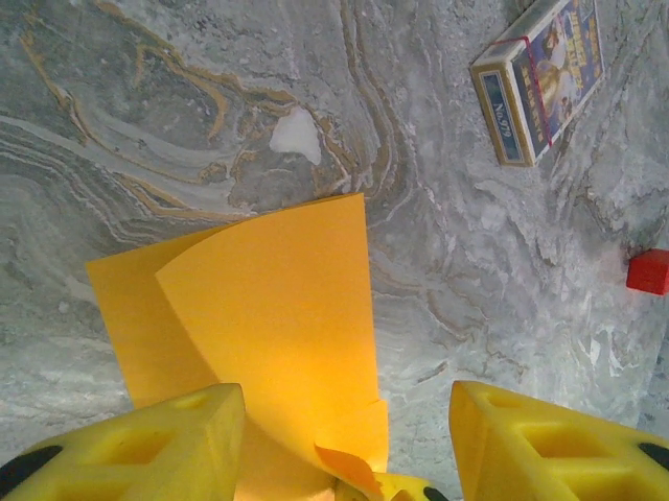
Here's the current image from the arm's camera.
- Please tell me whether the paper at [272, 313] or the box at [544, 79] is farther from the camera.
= box
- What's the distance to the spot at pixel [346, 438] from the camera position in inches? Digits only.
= 7.5
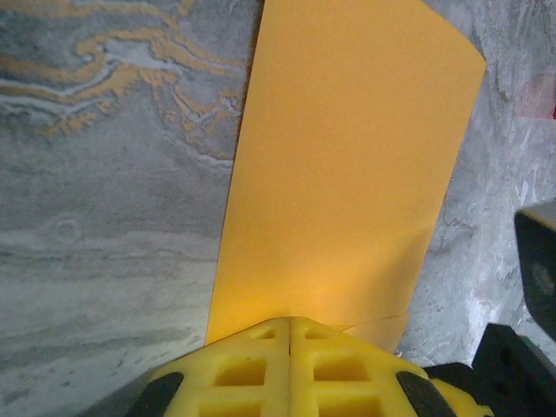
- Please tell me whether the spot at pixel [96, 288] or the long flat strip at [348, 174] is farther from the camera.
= long flat strip at [348, 174]
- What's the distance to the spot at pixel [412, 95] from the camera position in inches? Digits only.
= 4.3
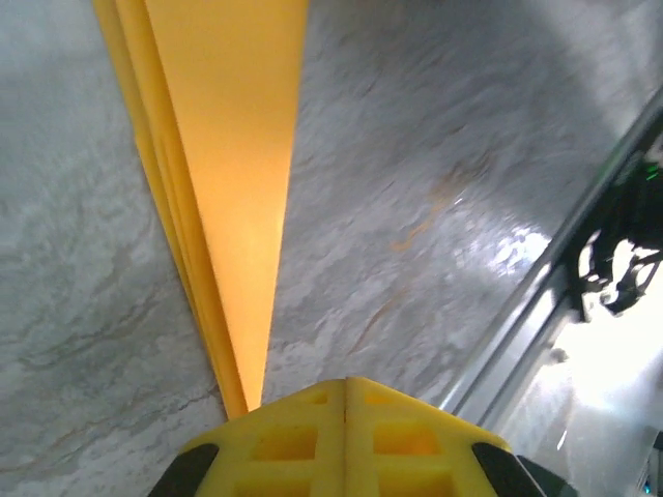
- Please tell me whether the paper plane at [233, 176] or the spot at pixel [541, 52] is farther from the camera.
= spot at pixel [541, 52]
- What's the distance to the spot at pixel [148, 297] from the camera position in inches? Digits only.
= 3.8
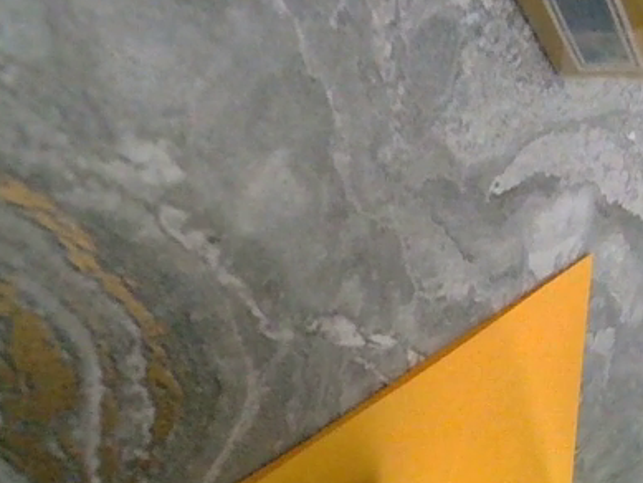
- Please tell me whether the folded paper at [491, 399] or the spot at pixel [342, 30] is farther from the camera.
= folded paper at [491, 399]
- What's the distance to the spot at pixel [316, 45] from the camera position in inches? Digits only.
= 2.7
